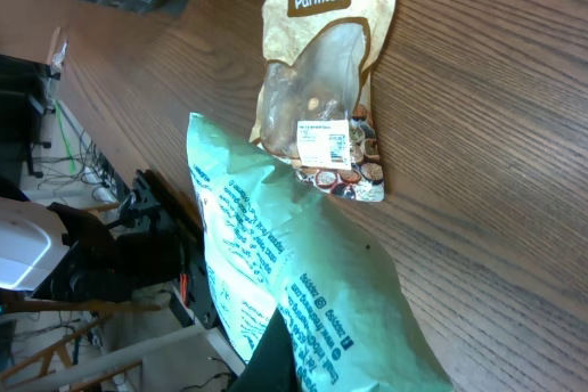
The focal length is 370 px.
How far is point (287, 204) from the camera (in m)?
0.10
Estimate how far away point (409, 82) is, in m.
0.29
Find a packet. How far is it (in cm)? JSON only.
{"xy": [295, 261], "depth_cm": 8.7}
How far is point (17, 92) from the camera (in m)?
3.59
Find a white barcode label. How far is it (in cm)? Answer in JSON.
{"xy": [324, 139], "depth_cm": 30.0}
